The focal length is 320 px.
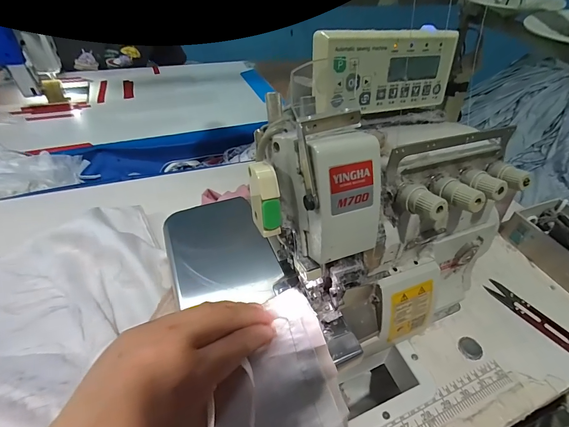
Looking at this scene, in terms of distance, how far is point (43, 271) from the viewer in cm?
40.4

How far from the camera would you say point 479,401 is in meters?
0.304

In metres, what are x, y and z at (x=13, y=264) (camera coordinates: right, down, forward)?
(-0.314, 0.060, 0.412)

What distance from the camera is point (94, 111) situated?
0.912 m

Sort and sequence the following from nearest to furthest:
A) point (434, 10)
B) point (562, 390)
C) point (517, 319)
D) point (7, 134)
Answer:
point (562, 390) → point (517, 319) → point (434, 10) → point (7, 134)

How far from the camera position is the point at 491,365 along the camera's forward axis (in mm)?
331

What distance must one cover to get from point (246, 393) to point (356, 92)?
25.4cm

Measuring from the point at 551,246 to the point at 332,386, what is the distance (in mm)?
393

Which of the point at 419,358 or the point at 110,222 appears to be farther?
the point at 110,222

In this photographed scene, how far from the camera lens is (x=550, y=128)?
4.841ft

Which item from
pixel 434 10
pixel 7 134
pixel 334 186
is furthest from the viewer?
pixel 7 134

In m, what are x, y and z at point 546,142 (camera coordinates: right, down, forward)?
(1.340, -0.363, 1.491)

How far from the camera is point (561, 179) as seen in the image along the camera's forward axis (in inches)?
56.55

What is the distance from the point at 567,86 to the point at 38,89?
213.9cm

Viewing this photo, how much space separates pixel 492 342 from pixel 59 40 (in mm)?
1297

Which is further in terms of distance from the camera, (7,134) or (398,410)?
(7,134)

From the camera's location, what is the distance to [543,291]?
400mm

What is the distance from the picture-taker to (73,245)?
0.430 m

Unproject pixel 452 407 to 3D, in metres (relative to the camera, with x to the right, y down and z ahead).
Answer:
(0.168, 0.194, 0.301)

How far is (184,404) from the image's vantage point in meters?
0.171

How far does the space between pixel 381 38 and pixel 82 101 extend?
94.8 cm

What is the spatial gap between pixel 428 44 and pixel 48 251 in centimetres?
48.3
